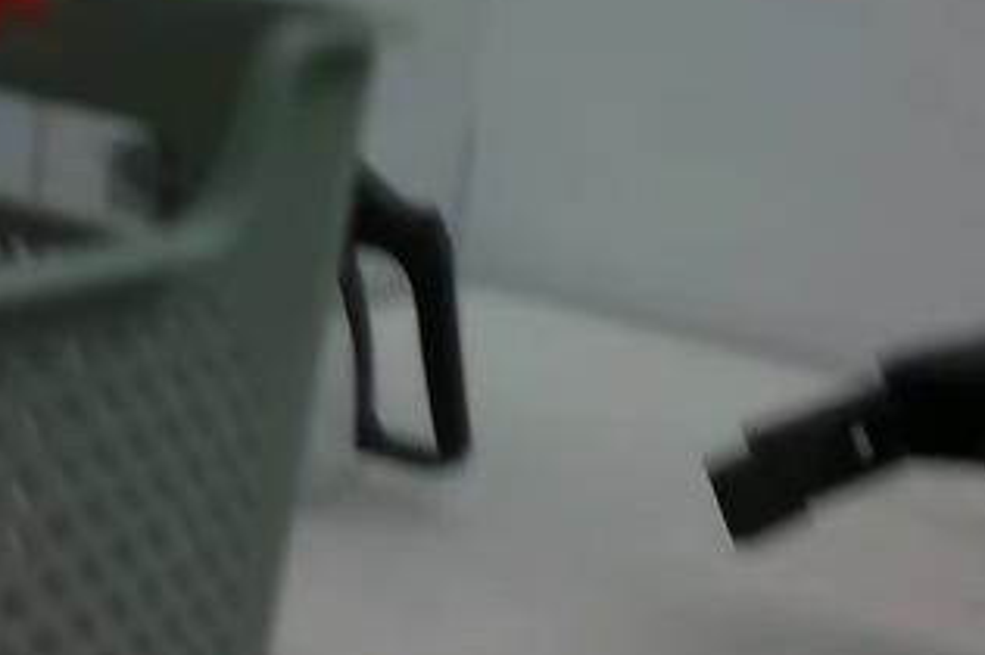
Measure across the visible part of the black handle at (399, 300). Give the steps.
Actual size ≈ 9.7 cm
Opposite edges: (389, 189), (415, 465)
Size in the image = √((415 − 389)² + (465 − 189)²) = 277 px
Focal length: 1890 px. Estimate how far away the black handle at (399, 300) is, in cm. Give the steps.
Depth = focal length × actual size ÷ size in the image = 1890 × 9.7 ÷ 277 = 66.2 cm
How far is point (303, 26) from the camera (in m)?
0.33
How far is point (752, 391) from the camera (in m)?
0.88
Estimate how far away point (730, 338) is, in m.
0.96
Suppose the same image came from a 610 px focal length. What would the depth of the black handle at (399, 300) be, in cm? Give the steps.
Depth = focal length × actual size ÷ size in the image = 610 × 9.7 ÷ 277 = 21.4 cm
